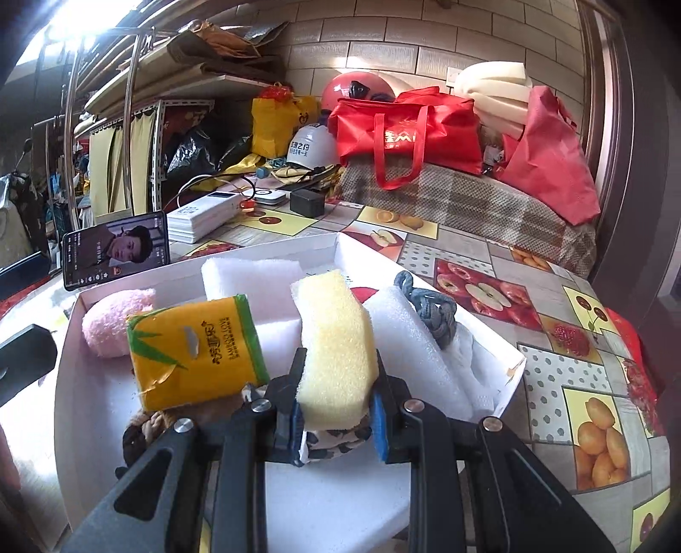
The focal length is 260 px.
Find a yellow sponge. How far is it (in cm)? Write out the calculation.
Position in the image: (336, 340)
Endpoints: (307, 351), (374, 348)
Span in pixels = √((374 - 307)² + (351 - 348)²) = 67 px
True span ≈ 2.4 cm
Distance = focal length × true span / span in pixels = 260 × 2.4 / 67 = 9.3 cm
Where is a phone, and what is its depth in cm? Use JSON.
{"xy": [115, 251], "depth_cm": 22.7}
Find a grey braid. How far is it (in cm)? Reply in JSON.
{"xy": [434, 315], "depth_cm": 17.2}
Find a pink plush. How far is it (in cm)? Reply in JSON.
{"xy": [115, 319], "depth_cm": 14.2}
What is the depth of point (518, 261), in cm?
41.3
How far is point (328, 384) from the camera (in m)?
0.09
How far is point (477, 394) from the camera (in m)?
0.14
